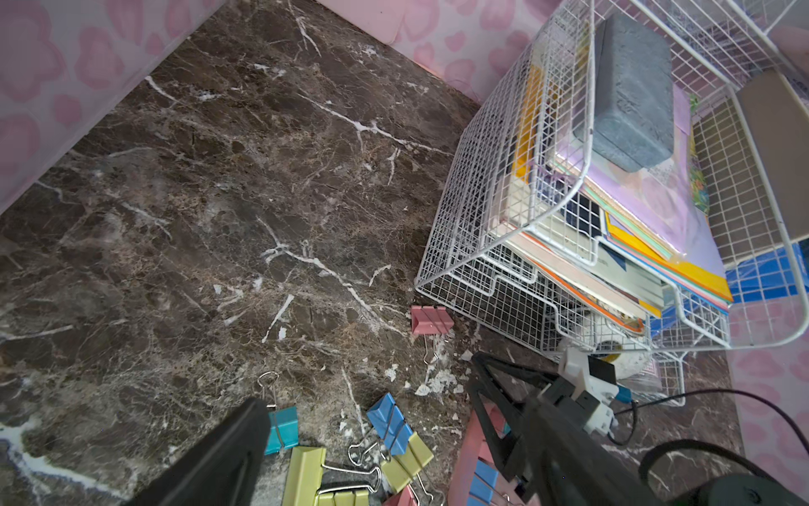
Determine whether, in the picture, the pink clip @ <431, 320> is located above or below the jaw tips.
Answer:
The pink clip @ <431, 320> appears above the jaw tips in the picture.
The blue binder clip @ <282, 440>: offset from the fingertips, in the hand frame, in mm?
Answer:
Move 110 millimeters left, 189 millimeters down and 106 millimeters forward.
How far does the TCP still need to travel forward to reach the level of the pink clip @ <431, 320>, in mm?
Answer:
I'd say 220 millimeters.
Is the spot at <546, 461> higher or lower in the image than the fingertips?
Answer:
The spot at <546, 461> is lower in the image.
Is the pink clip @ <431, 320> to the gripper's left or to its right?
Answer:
Hmm, right.
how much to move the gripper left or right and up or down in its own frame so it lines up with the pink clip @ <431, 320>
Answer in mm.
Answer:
The in-plane displacement from the gripper axis to the pink clip @ <431, 320> amounts to 45 millimeters right and 146 millimeters down.
